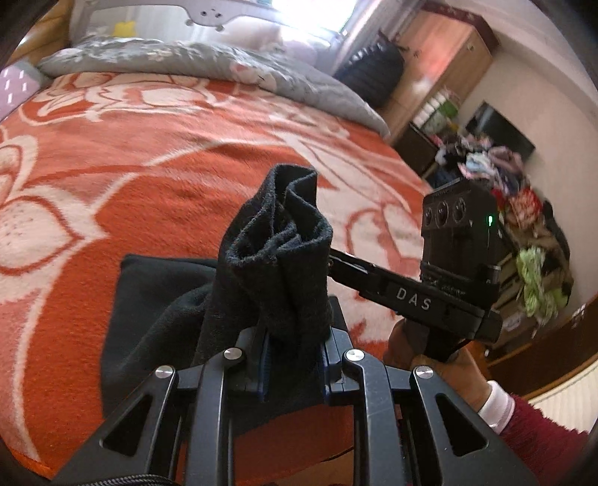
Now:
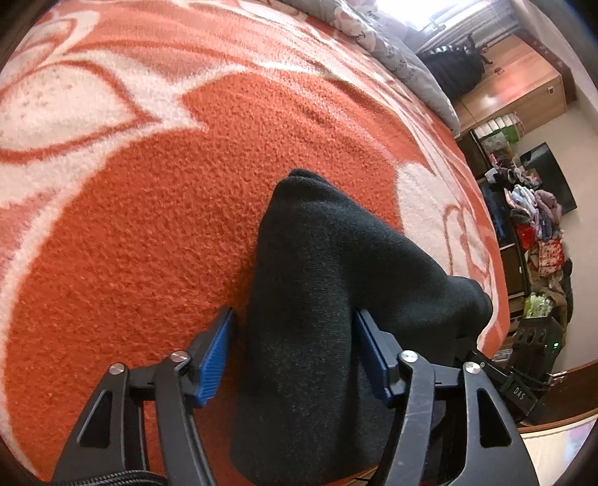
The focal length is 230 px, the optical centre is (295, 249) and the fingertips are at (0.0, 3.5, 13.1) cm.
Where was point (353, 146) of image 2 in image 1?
[222, 205]
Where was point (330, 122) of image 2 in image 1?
[201, 193]
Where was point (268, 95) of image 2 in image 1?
[149, 192]
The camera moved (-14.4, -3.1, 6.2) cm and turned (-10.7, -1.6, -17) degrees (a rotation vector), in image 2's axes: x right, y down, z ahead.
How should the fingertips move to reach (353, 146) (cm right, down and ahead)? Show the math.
In image 1: (222, 205)
Lens distortion: too large to triangulate
Estimated depth ≈ 25.9 cm
Right of the camera ≈ 7.3 cm
Down from the camera ≈ -12.9 cm
Offset = (right, down, depth) − fingertips = (7.3, -12.9, 25.9) − (0.0, 3.5, 13.1) = (7.3, -16.4, 12.8) cm
If I closed now, would that point be between the fingertips? no
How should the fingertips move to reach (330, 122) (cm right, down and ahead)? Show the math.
In image 1: (201, 193)
Lens distortion: too large to triangulate
Estimated depth ≈ 25.4 cm
Right of the camera ≈ 4.5 cm
Down from the camera ≈ -16.0 cm
Offset = (right, down, depth) − fingertips = (4.5, -16.0, 25.4) − (0.0, 3.5, 13.1) = (4.5, -19.5, 12.3) cm
If I closed now, would that point be between the fingertips? no
